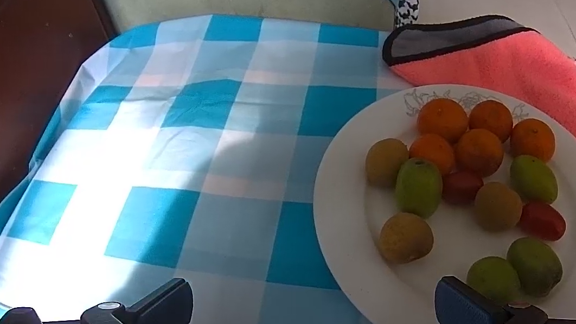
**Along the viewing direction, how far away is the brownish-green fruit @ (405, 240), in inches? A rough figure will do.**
8

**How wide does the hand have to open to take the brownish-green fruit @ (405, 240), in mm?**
29

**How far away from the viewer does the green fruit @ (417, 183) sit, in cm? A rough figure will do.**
22

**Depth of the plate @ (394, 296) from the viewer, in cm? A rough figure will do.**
20

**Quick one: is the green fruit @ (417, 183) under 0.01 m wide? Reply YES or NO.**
NO

